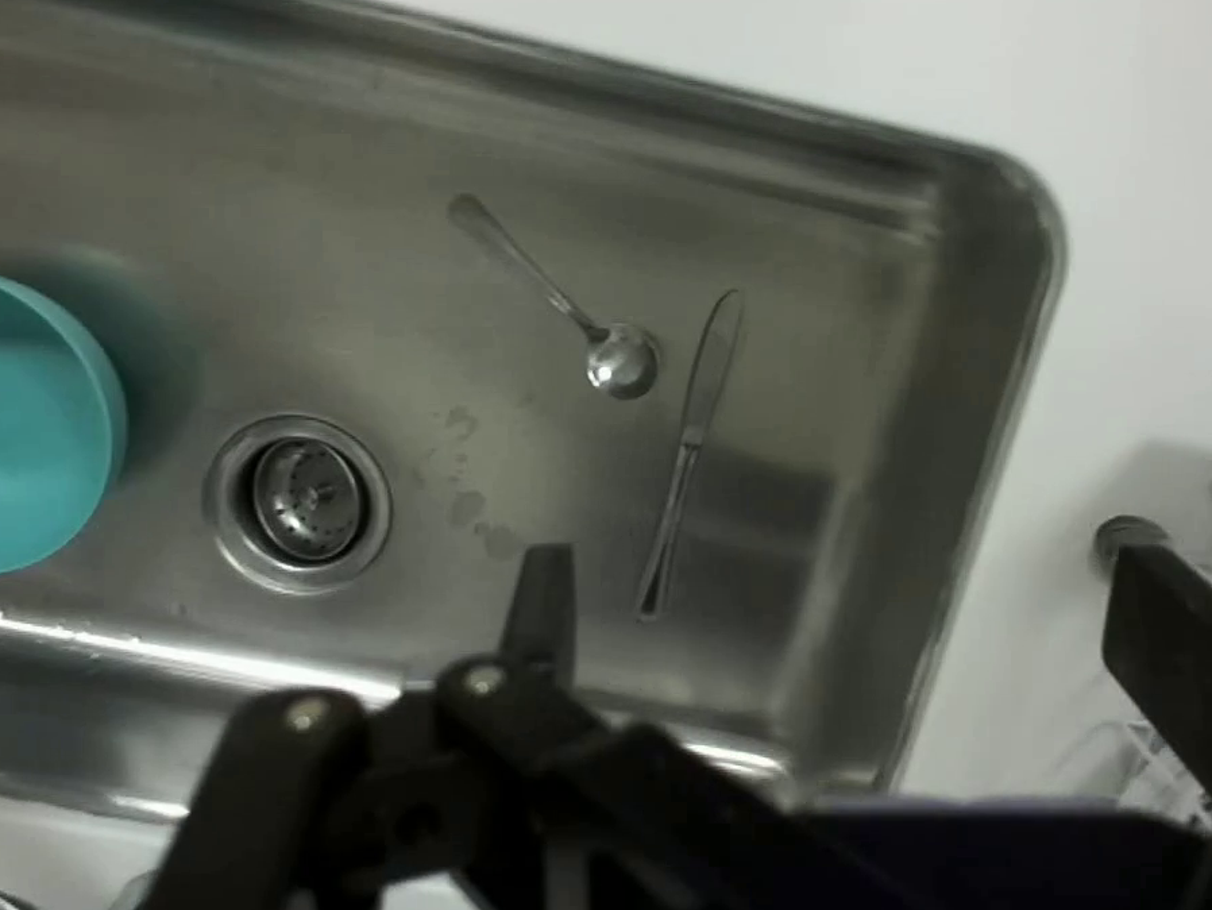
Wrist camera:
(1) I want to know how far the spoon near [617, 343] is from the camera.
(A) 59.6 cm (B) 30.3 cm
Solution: A
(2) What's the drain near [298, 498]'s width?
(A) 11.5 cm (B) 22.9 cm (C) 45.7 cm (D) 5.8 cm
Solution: A
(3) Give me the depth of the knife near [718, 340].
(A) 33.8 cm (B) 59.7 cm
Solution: B
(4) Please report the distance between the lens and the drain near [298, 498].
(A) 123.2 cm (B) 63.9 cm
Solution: B
